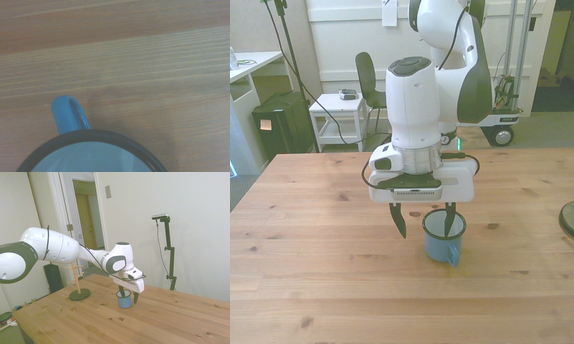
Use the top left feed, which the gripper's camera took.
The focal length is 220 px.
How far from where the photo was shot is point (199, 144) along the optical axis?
0.178m

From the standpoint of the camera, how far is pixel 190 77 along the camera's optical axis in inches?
7.36

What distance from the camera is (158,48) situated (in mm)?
191

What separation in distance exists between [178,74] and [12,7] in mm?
164

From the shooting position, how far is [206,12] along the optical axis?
193 mm

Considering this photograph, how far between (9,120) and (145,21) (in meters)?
0.148

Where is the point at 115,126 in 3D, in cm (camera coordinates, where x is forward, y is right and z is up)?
(18.3, 0.1, -3.3)

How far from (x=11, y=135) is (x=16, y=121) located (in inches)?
0.49

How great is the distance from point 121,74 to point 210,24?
0.089m

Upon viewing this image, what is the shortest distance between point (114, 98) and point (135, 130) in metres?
0.032

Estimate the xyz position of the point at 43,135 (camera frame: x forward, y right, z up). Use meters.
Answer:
(0.185, -0.060, -0.040)

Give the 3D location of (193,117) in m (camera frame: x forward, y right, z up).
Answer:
(0.182, 0.066, -0.024)

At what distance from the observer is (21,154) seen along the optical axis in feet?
0.606

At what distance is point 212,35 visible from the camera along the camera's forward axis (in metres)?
0.190

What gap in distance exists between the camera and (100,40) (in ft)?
0.639

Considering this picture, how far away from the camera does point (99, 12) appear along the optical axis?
0.652 feet

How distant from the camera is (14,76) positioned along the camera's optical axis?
0.195m

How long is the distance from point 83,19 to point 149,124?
111mm
